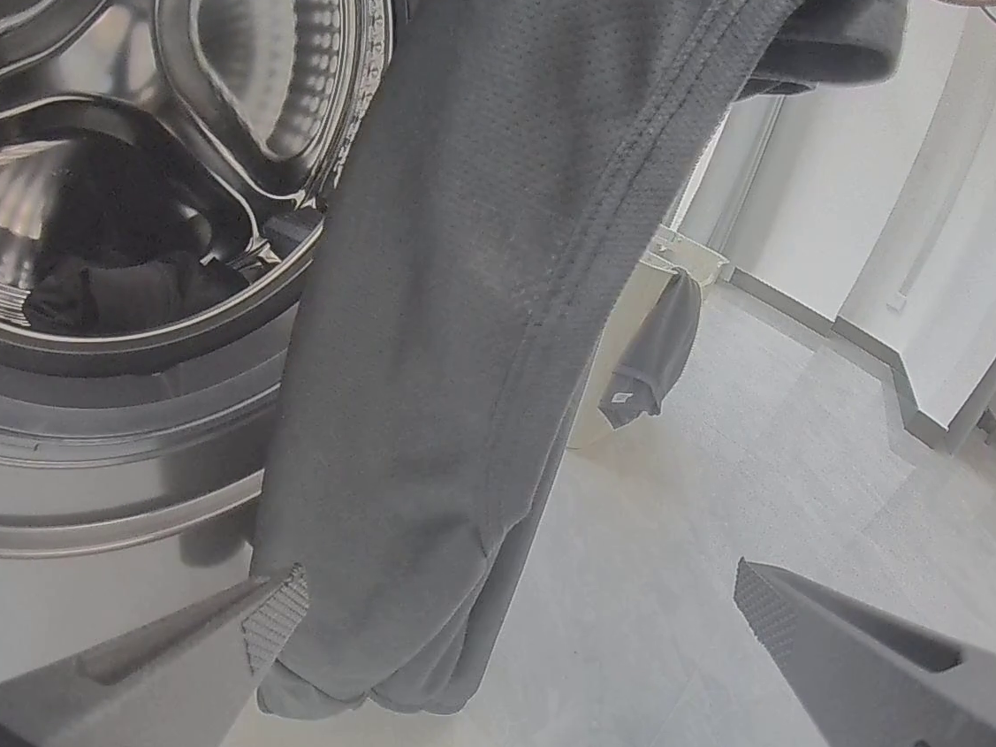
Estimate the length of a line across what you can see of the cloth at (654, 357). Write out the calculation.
Real size ≈ 24.8 cm
Opposite edges: (614, 429), (697, 284)
Size in pixels = √((697 - 614)² + (429 - 284)²) = 167 px
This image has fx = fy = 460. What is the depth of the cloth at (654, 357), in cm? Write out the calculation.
Distance = focal length · real size / size in pixels = 460 · 24.8 / 167 = 68.3 cm
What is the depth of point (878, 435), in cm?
122.3
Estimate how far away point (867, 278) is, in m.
1.990
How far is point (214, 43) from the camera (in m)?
0.332
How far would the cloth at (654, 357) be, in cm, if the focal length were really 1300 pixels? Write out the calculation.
Distance = focal length · real size / size in pixels = 1300 · 24.8 / 167 = 193.1 cm
